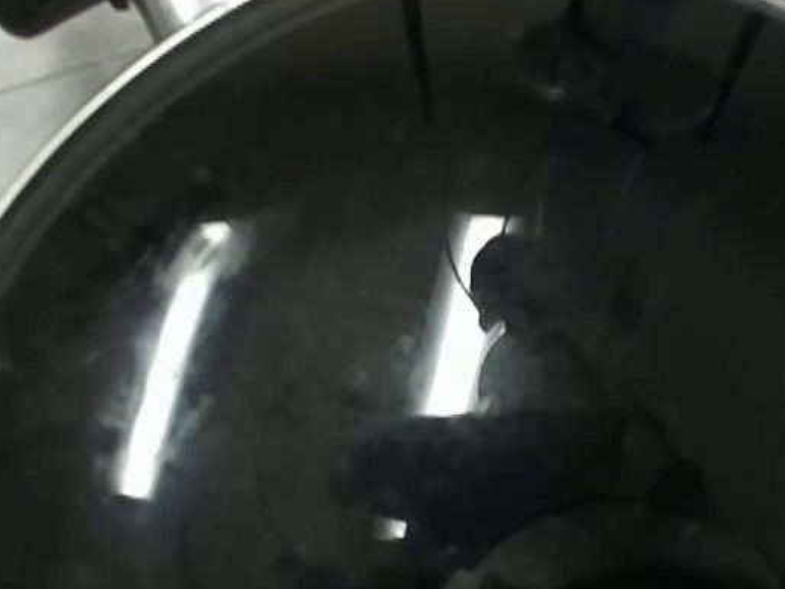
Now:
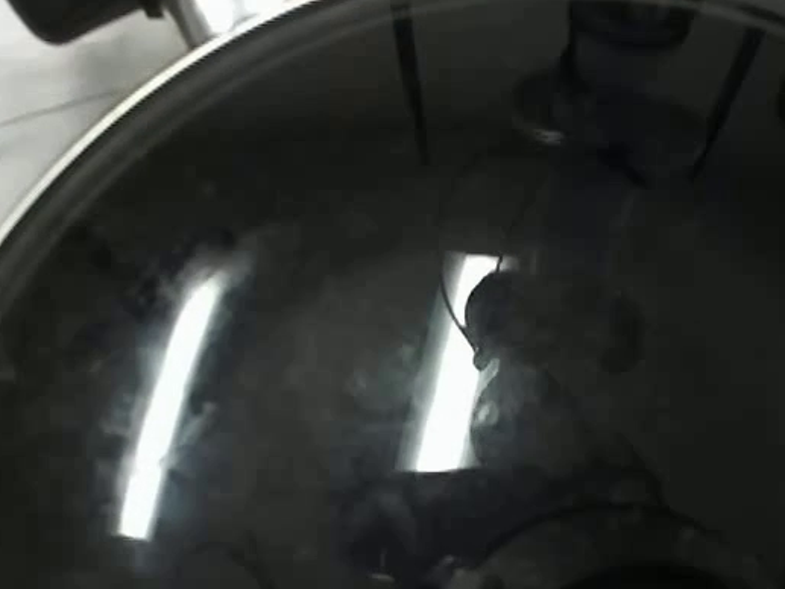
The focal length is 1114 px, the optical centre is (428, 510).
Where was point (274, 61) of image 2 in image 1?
[234, 62]
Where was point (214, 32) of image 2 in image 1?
[185, 20]
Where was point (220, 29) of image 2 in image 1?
[190, 17]
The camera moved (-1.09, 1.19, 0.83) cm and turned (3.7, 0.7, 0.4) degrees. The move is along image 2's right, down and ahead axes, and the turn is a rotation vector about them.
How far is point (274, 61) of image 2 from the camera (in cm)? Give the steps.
Same point in image 1: (234, 62)
Lens distortion: small
Without the rotation = (234, 62) rotated by (-3.7, -0.7, -0.4) degrees = (222, 144)
Shift in y = 144 - 61 = 83 px
Pixels from centre = 144 - 510 = -366 px
Depth = (focal length * move down - pixels from centre * move ahead) / shift = (1114 * 1.19 - (-366) * 0.83) / 83 = (1325.66 - (-303.78)) / 83 = 1629.44 / 83 = 19.6 cm
